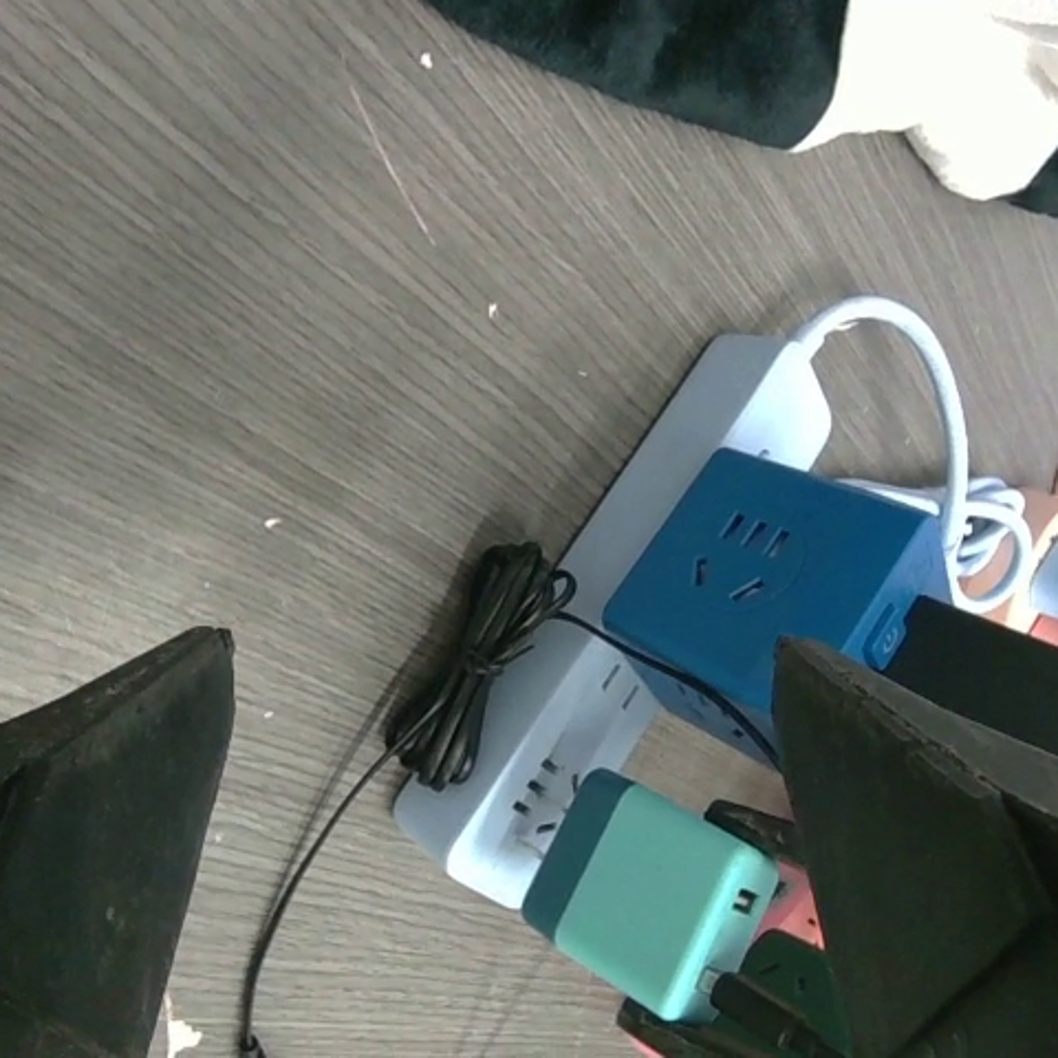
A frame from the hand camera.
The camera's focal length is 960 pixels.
> Please work out how wide the teal charger seen at (649, 898) is.
4.8 cm.
> How far is the pale power strip seen at (571, 710) from the teal charger seen at (649, 898)?
5.4 cm.
> Identify whichever of the teal charger seen at (649, 898) and the pale power strip lies farther from the camera.
The pale power strip.
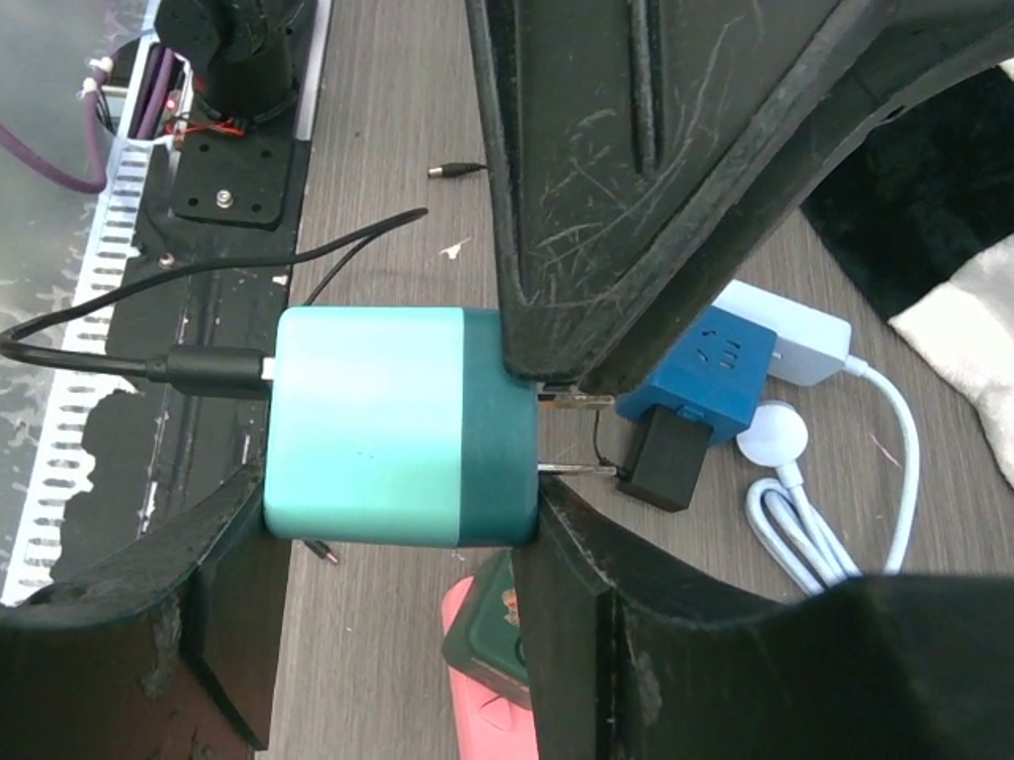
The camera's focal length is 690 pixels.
> Please work out how wide the blue cube adapter seen at (404, 418) is.
4.4 cm.
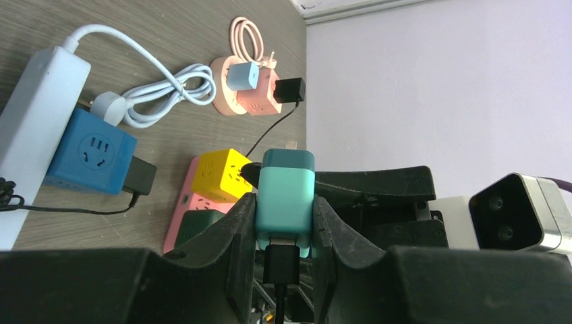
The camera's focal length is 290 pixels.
> Please work out how wide the black plug seen at (289, 91) is.
5.2 cm.
